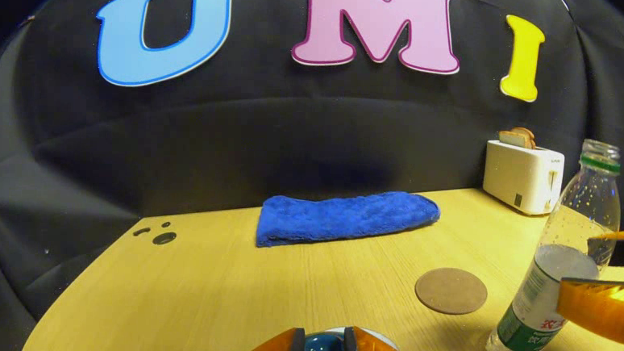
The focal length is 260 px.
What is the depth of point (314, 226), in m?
0.469
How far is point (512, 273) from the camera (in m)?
0.298
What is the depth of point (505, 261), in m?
0.330
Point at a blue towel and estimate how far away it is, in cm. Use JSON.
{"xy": [344, 215], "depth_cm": 51.3}
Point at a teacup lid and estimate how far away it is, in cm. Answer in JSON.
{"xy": [323, 347], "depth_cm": 12.4}
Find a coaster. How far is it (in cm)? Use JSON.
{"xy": [451, 290], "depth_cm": 28.9}
